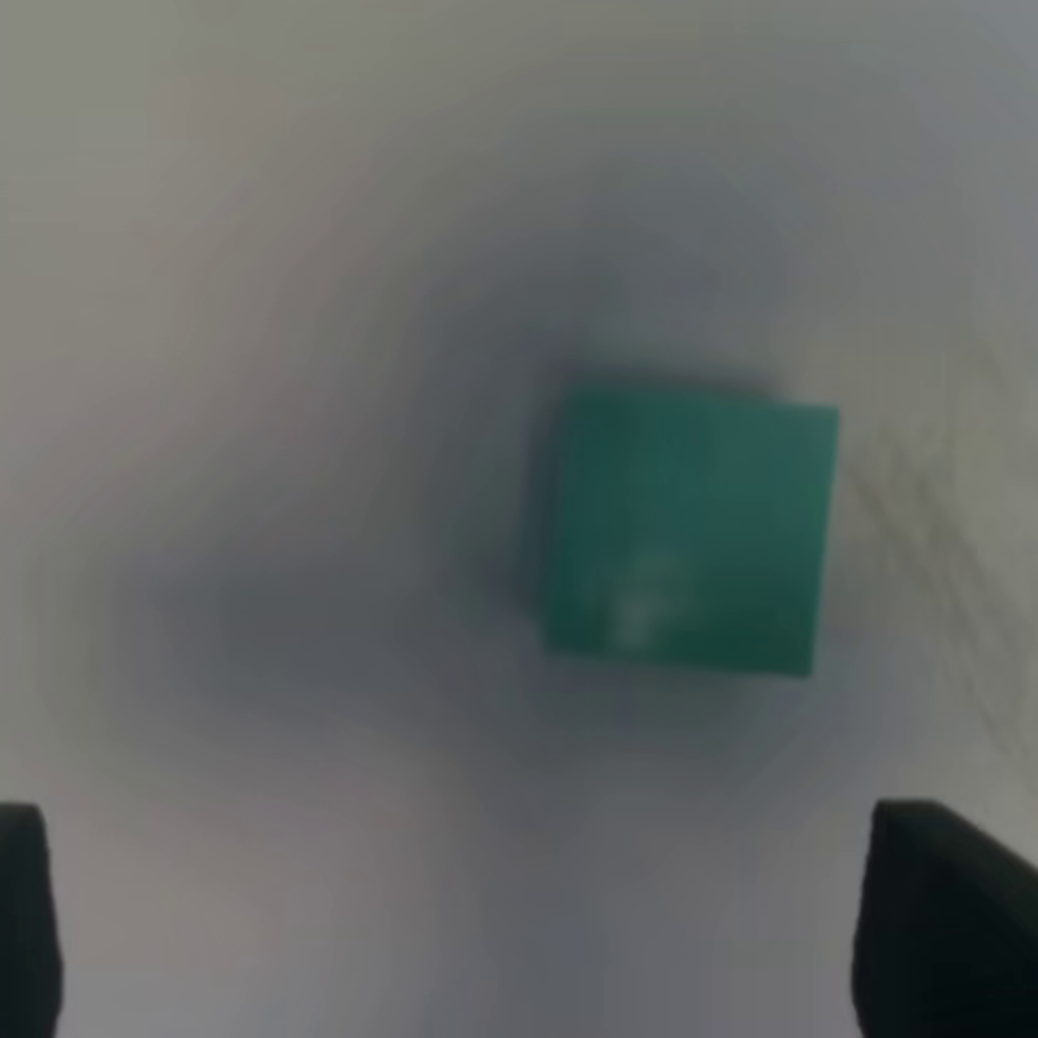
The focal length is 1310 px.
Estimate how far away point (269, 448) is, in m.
0.242
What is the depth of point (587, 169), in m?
0.239
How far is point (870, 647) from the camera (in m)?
0.238
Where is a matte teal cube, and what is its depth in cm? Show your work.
Location: (686, 550)
Edge pixels: (554, 515), (825, 544)
Size in pixels = √((825 − 554)² + (544 − 515)²) = 273 px
True size ≈ 4.0 cm
Distance from the camera = focal length × true size / size in pixels = 1310 × 4.0 / 273 = 19.2 cm
